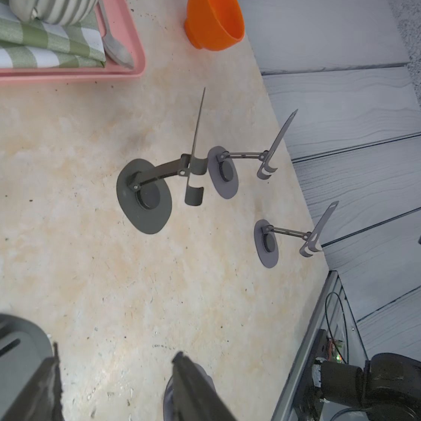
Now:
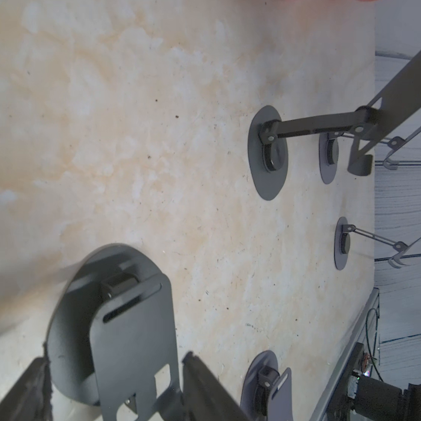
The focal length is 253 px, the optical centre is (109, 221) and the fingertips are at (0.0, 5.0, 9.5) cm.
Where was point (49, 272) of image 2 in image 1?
out of view
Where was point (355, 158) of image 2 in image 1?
[188, 193]
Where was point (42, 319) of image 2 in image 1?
out of view
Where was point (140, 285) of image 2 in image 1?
out of view
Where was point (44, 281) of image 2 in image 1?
out of view
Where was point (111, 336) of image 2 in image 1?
out of view
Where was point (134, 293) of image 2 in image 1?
out of view
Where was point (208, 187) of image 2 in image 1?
[78, 243]
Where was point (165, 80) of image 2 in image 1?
[13, 178]
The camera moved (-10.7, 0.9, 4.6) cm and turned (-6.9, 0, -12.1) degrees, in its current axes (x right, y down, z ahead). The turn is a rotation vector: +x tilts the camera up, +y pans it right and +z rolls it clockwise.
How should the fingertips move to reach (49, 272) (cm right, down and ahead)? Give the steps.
Match in image 1: out of view, so can't triangulate
Depth: about 12.2 cm
Right of the camera: about -2.9 cm
Down from the camera: about 2.3 cm
From the fingertips = (right, down, depth) - fingertips = (-2.9, 2.3, 12.2) - (0.0, 5.0, 9.5) = (-2.9, -2.7, 2.7) cm
Would the fingertips close on that exact spot? no
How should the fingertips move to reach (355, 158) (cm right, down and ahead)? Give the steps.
Match in image 1: (188, 193)
Lens distortion: small
With the camera's turn undone = (188, 193) rotated by (6.9, 0, 12.1) degrees = (197, 179)
Shift in x = 197 - 355 = -158 px
Pixels from centre = 197 - 109 = 88 px
Depth = (focal length * move right - pixels from centre * move ahead) / shift = (253 * (-10.7) - 88 * 4.6) / (-158) = (-2707.1 - 404.8) / (-158) = -3111.9 / (-158) = 19.7 cm
Right of the camera: about 19.1 cm
Down from the camera: about -4.7 cm
From the fingertips = (right, down, depth) - fingertips = (19.1, -4.7, 19.7) - (0.0, 5.0, 9.5) = (19.1, -9.7, 10.2) cm
Would the fingertips close on that exact spot? no
